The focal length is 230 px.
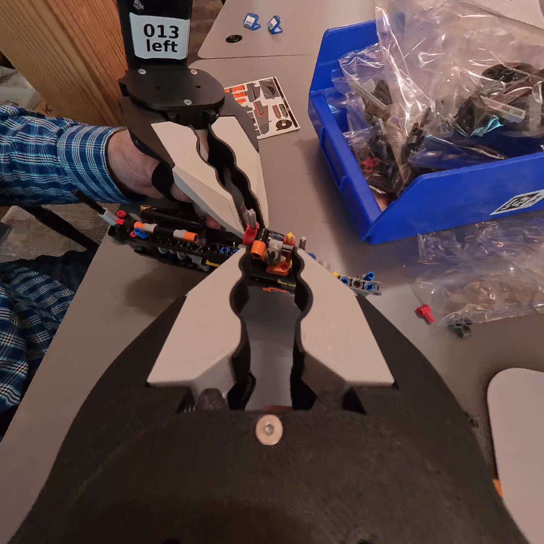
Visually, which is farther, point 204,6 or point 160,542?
point 204,6

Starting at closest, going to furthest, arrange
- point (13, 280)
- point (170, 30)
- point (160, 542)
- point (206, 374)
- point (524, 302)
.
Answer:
1. point (160, 542)
2. point (206, 374)
3. point (170, 30)
4. point (524, 302)
5. point (13, 280)

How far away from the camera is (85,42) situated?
0.372 m

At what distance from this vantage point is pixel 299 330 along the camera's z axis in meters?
0.079

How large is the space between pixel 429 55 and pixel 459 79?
0.134ft

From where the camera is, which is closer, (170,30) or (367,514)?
(367,514)

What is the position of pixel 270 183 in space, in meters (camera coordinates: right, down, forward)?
(-0.002, -0.113, 0.291)

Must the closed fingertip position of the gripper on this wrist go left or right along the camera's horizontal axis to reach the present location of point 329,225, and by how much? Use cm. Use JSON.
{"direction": "right", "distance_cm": 6.4}

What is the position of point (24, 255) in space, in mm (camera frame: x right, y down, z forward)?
(-1329, -90, 1224)

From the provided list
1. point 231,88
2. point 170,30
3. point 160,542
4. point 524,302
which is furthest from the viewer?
point 231,88

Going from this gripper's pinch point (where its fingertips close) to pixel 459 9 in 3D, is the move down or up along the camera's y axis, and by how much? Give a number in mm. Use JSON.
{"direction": "up", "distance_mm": 174}

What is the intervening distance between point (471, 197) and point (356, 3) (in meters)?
0.596

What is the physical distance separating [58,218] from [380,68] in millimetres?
698

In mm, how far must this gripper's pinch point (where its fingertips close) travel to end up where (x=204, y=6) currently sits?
3807

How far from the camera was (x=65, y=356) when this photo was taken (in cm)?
22.0

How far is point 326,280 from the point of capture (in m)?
0.103

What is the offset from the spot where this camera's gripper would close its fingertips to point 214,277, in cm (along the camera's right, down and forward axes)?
(-2.7, 1.7, -4.9)

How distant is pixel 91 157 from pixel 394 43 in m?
0.309

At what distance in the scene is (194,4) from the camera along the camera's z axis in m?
2.535

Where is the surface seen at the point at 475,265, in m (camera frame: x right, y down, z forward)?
(0.191, -0.006, 0.214)

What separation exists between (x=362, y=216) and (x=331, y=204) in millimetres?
70

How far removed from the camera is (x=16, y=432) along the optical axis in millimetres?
195

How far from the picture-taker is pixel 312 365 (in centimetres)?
6.9

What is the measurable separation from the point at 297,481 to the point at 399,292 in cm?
21.2

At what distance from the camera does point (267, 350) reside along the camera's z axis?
0.678 feet

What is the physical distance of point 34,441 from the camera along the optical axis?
0.191 m

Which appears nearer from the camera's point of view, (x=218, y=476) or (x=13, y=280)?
(x=218, y=476)
